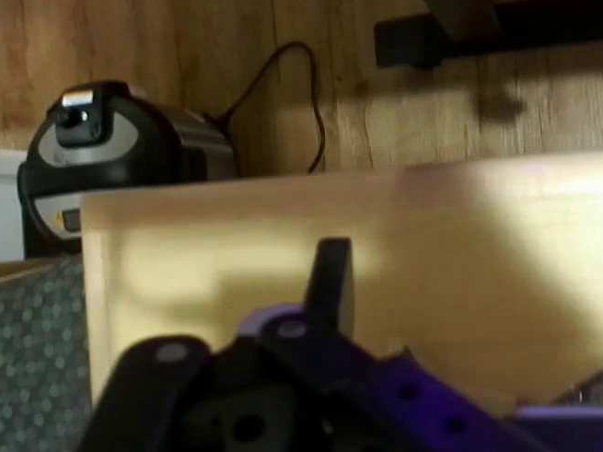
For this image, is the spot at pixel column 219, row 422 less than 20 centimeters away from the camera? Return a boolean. True
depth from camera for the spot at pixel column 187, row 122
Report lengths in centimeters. Approximately 118.1 centimeters.
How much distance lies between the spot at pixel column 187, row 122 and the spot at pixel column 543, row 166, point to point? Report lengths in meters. Approximately 0.891 meters.
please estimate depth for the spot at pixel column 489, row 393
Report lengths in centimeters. Approximately 37.8 centimeters.
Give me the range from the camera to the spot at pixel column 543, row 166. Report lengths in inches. Approximately 14.3 inches.
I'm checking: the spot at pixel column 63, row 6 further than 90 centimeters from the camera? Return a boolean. True
